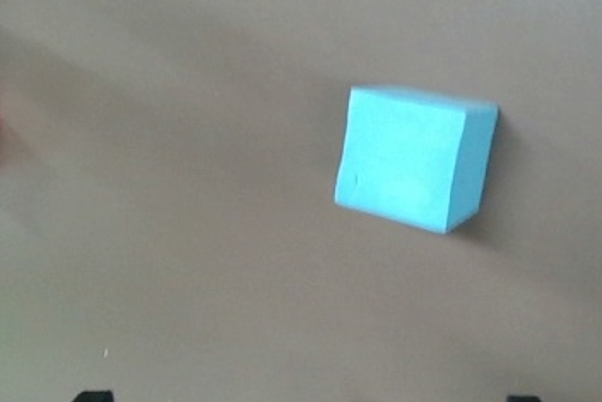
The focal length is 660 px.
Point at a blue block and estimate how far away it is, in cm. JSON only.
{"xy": [414, 161], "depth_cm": 31.6}
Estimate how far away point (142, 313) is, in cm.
49.0
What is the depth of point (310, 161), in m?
0.41
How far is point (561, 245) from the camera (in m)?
0.35
